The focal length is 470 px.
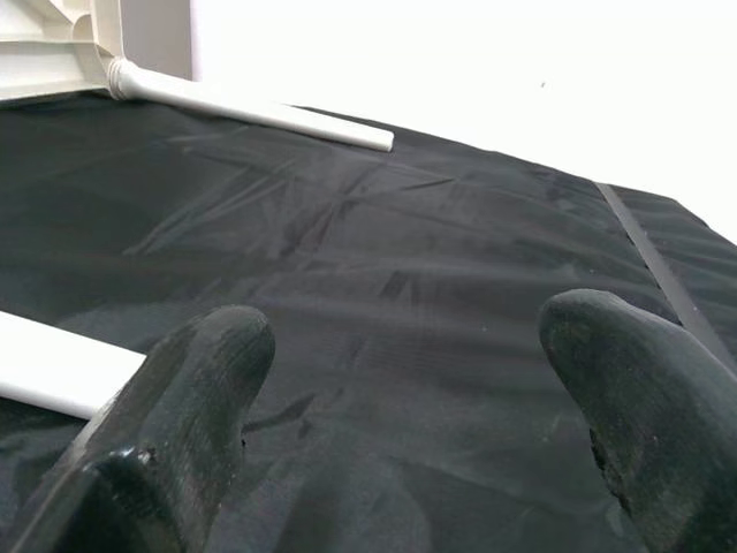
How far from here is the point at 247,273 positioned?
0.836ft

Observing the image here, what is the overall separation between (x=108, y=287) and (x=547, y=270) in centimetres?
27.5

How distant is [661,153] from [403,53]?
14.53 inches

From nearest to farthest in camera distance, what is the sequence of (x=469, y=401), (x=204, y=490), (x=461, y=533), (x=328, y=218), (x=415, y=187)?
(x=204, y=490) < (x=461, y=533) < (x=469, y=401) < (x=328, y=218) < (x=415, y=187)

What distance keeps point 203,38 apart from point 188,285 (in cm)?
62.2

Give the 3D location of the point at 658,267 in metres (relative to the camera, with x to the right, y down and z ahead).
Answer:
(0.241, 0.000, 0.376)

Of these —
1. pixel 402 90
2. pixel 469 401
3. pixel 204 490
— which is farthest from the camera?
pixel 402 90

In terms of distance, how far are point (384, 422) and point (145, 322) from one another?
113 mm

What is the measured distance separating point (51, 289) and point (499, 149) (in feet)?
1.92

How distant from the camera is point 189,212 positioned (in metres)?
0.31

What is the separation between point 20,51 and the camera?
47.5 centimetres

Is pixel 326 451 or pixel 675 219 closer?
pixel 326 451

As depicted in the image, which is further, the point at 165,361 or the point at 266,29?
the point at 266,29

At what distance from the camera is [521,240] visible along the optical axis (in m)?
0.38

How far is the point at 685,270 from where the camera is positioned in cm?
38.2

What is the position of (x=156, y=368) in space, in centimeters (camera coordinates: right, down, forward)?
(-3.1, 1.5, 6.8)

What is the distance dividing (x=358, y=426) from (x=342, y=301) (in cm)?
8.0

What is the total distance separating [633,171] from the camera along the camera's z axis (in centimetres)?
61.9

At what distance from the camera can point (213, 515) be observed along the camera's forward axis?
2.92 inches

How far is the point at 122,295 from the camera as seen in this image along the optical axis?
0.22 meters

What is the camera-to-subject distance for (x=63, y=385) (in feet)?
0.52

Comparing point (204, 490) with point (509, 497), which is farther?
point (509, 497)

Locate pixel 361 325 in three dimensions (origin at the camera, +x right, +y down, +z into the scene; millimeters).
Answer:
(-2, 29, 232)
